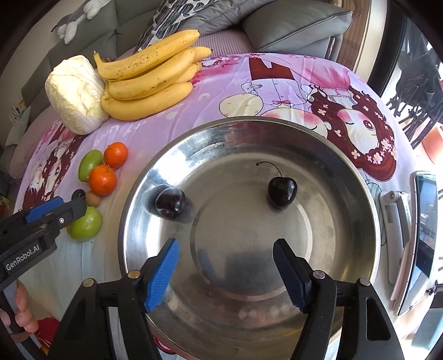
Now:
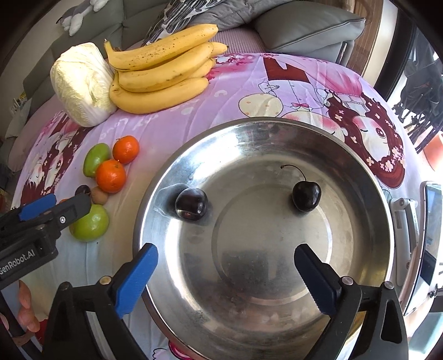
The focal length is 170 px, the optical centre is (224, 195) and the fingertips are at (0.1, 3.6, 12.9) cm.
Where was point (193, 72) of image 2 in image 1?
[178, 77]
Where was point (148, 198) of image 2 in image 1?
[131, 199]
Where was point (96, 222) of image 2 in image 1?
[89, 222]
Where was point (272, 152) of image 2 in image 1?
[250, 150]
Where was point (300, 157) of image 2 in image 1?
[278, 154]
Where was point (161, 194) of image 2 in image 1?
[144, 194]
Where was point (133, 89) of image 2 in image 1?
[122, 98]
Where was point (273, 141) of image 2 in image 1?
[250, 140]
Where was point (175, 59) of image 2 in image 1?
[159, 67]
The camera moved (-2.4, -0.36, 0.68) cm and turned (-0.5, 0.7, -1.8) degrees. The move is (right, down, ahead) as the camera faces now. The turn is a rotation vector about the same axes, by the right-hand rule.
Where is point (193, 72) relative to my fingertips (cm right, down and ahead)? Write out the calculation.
In image 1: (178, 77)
Lens distortion: too large to triangulate
Depth by eye ≈ 21.0 cm
Right of the camera ≈ -4.8 cm
Down from the camera ≈ -19.1 cm
Offset = (right, down, depth) − fingertips = (-4.8, -19.1, 21.0) − (0.1, 3.6, 12.9) = (-4.9, -22.7, 8.1) cm
Is that point where the fingertips would close? no
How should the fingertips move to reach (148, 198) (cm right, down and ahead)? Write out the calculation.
In image 1: (131, 199)
Lens distortion: too large to triangulate
Depth by eye ≈ 13.6 cm
Right of the camera ≈ -6.6 cm
Down from the camera ≈ 0.3 cm
Offset = (right, down, depth) − fingertips = (-6.6, 0.3, 13.6) − (0.1, 3.6, 12.9) = (-6.7, -3.3, 0.7) cm
Is that point where the fingertips would close? no
